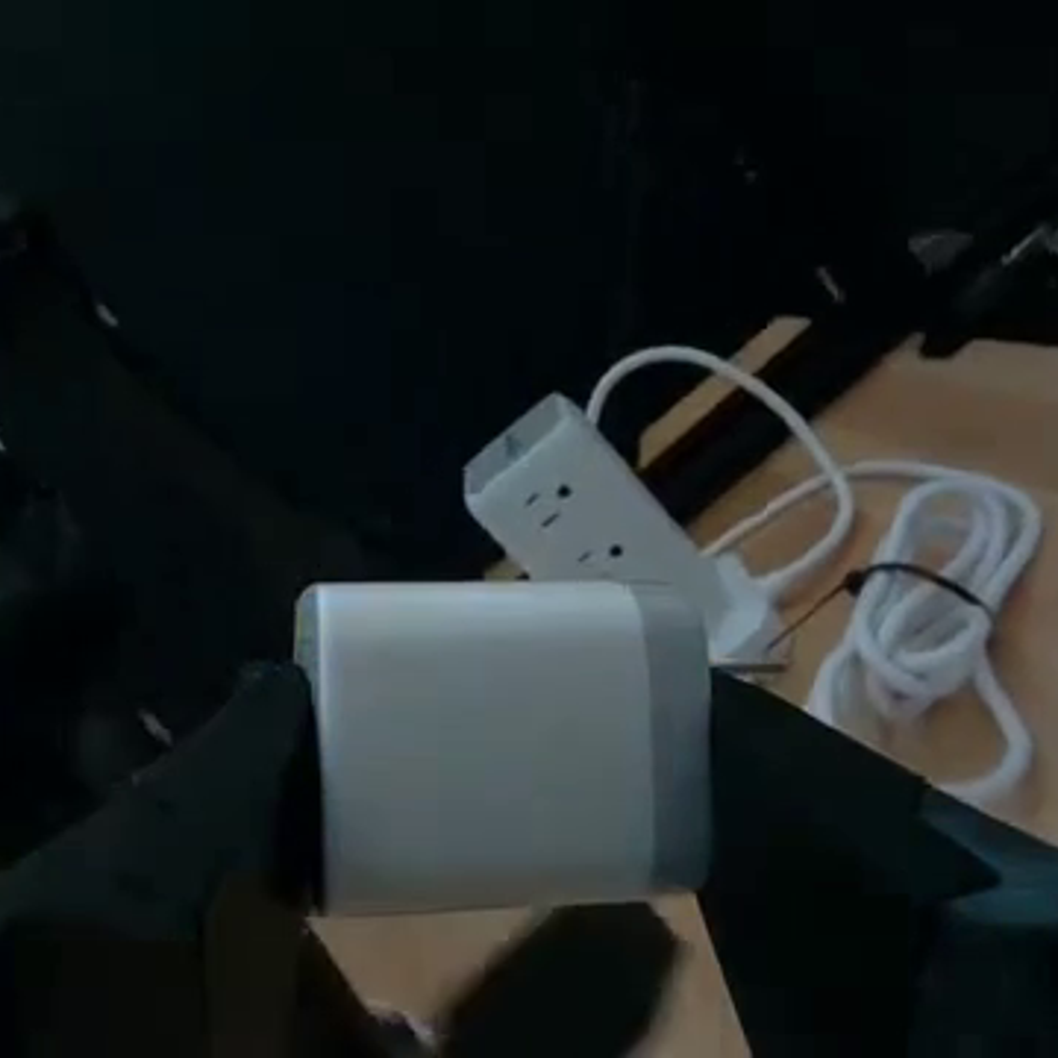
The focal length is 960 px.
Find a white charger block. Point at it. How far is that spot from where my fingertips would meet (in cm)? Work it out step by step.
Where the fingertips would meet: at (486, 705), depth ~ 11.0 cm
White charger block: at (512, 695), depth ~ 8.7 cm
Forward = object depth - fingertip depth = 8.7 - 11.0 = -2.3 cm
Right of the fingertips ~ 0.0 cm
Down from the fingertips ~ -0.5 cm
Distance = sqrt(forward**2 + right**2 + down**2) = sqrt((-2.3)**2 + 0.0**2 + (-0.5)**2) = 2.4 cm
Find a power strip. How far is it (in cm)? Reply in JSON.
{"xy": [556, 498], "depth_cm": 40.8}
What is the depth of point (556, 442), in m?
0.403
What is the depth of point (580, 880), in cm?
8.6
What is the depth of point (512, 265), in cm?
97.4
